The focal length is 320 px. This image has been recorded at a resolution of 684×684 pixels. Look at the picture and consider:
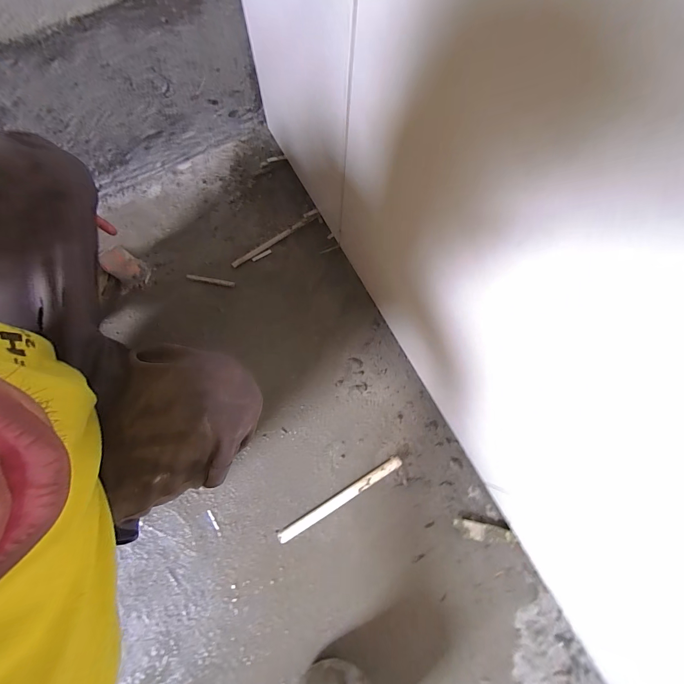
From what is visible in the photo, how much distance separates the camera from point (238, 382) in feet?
1.147

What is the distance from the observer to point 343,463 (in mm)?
671

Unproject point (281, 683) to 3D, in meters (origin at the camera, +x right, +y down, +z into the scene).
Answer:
(-0.108, 0.609, 0.575)

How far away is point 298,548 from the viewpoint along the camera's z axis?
2.066ft

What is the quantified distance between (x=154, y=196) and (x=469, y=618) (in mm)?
1137

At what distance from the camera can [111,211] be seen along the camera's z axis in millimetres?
754

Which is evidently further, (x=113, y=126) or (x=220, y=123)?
(x=220, y=123)

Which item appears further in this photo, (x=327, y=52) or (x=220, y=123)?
(x=220, y=123)

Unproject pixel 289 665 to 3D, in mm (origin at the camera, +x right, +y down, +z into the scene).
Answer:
(-94, 581, 580)

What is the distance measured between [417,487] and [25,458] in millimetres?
686

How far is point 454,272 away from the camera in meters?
0.400

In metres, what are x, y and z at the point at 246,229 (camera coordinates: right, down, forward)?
(-0.230, -0.271, 0.779)

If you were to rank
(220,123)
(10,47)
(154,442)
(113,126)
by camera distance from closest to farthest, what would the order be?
1. (154,442)
2. (10,47)
3. (113,126)
4. (220,123)

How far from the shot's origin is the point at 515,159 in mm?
285

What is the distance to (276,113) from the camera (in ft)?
2.491

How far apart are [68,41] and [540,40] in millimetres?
682

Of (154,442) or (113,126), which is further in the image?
(113,126)

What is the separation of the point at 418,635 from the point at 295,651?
23.0cm

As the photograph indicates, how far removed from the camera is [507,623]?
0.613 meters

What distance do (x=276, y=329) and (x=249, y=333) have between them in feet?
0.189

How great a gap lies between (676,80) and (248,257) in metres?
0.713

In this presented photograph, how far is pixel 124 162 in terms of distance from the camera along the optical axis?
2.354 feet

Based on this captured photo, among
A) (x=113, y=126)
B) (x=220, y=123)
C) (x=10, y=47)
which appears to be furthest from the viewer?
(x=220, y=123)
